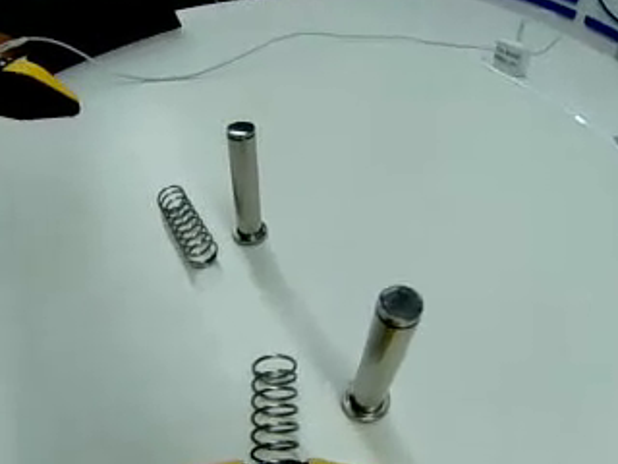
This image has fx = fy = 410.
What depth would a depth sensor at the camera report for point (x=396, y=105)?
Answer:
31.3 cm.
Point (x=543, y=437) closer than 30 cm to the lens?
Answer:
Yes.
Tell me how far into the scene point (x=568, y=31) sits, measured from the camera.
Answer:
167.4 cm.
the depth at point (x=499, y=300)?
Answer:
16.9 cm.
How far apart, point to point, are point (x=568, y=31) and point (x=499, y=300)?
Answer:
230.7 cm.
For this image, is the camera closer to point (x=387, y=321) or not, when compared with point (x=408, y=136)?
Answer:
Yes.
